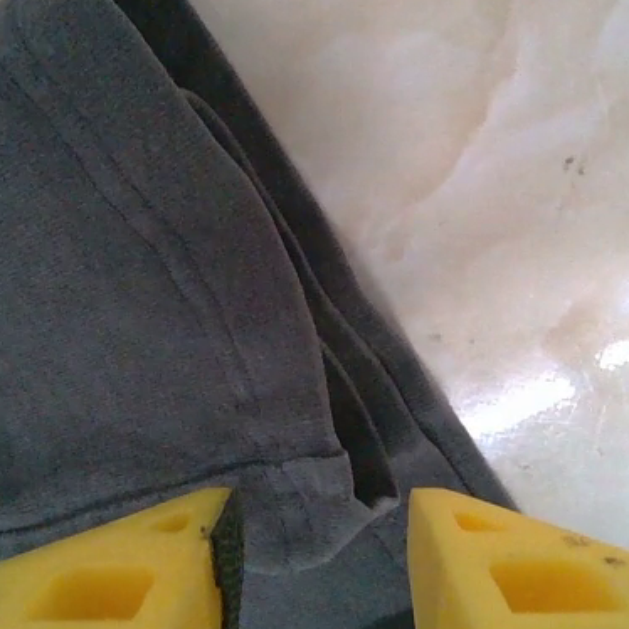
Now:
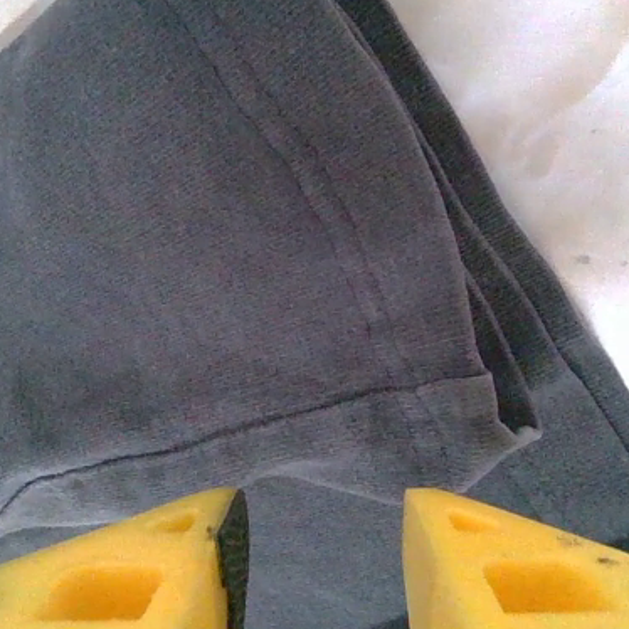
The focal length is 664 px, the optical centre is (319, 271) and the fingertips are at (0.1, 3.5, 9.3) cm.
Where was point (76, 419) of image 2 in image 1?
out of view
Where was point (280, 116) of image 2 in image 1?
[146, 207]
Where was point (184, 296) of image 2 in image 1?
[55, 371]
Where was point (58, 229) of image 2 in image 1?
out of view
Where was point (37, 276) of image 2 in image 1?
out of view
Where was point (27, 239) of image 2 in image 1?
out of view
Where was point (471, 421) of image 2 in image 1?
[330, 498]
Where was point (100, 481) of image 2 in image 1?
out of view
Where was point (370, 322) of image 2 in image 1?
[239, 399]
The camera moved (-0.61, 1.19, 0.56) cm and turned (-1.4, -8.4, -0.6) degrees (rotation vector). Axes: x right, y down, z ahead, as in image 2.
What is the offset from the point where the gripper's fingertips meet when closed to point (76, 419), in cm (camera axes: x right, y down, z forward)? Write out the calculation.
Same point in image 1: out of view, so can't triangulate
Estimated depth ≈ 15.1 cm
Right of the camera = (x − centre x) × depth ÷ focal length = (76 − 319) × 15.1 ÷ 664 = -5.5 cm
Down from the camera = (y − centre y) × depth ÷ focal length = (419 − 271) × 15.1 ÷ 664 = 3.4 cm
Offset = (right, down, depth) − fingertips = (-5.5, 3.4, 15.1) − (0.1, 3.5, 9.3) = (-5.6, -0.1, 5.8) cm
Between the fingers? no
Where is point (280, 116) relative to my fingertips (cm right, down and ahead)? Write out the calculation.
Same point in image 1: (146, 207)
Lens distortion: small
With the camera's turn undone = (146, 207) rotated by (1.4, 8.4, 0.6) degrees = (247, 191)
Parallax in y = 191 − 116 = 75 px
Pixels from centre = 191 − 271 = -80 px
Depth = (focal length × move down − pixels from centre × move ahead) ÷ parallax = (664 × 1.19 − (-80) × 0.56) ÷ 75 = (790.16 − (-44.8)) ÷ 75 = 834.96 ÷ 75 = 11.1 cm
Right of the camera = (x − centre x) × depth ÷ focal length = (280 − 319) × 11.1 ÷ 664 = -0.7 cm
Down from the camera = (y − centre y) × depth ÷ focal length = (116 − 271) × 11.1 ÷ 664 = -2.6 cm
Offset = (right, down, depth) − fingertips = (-0.7, -2.6, 11.1) − (0.1, 3.5, 9.3) = (-0.8, -6.1, 1.8) cm
Between the fingers? no
